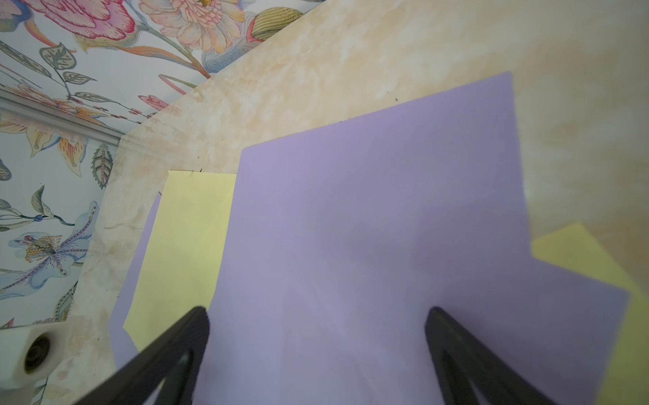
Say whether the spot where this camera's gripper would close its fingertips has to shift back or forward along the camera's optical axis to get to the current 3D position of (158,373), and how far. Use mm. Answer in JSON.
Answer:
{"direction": "back", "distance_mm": 30}

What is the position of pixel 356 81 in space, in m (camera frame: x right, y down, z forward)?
(0.026, -0.072, 0.154)

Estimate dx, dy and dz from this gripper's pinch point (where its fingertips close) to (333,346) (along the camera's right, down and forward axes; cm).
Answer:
(0.8, 2.4, 2.5)

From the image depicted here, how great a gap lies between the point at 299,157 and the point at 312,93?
50mm

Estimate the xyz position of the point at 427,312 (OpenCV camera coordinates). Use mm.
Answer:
(48, 48, 99)

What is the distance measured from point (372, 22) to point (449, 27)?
0.056 m

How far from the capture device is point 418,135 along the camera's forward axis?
0.393 ft

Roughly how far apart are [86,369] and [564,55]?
1.943 feet

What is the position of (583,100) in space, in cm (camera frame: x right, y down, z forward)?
(10.0, -3.3, 8.5)

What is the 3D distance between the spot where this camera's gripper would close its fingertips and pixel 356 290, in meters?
0.032

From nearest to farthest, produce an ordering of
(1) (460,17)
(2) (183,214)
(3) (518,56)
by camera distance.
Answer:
(3) (518,56), (1) (460,17), (2) (183,214)

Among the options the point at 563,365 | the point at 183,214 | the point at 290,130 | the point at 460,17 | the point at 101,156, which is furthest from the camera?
the point at 101,156

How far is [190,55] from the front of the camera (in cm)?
28.7

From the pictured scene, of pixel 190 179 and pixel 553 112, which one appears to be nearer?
pixel 553 112

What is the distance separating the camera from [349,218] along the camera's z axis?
133 mm

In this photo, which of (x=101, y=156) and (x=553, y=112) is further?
(x=101, y=156)

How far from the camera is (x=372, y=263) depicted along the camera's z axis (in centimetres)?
11.8

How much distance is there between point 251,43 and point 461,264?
0.283m

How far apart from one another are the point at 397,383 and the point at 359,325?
0.085ft

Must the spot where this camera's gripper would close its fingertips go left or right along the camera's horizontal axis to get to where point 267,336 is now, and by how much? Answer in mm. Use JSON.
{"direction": "left", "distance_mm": 33}

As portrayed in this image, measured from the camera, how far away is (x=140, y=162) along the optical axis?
41.9 cm

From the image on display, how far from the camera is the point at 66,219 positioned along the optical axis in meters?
0.520

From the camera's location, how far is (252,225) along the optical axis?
0.183 metres

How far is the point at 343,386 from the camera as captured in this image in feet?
0.369

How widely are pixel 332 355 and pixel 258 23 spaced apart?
278mm

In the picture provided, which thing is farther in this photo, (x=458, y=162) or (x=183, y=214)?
(x=183, y=214)

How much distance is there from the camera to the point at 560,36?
0.094m
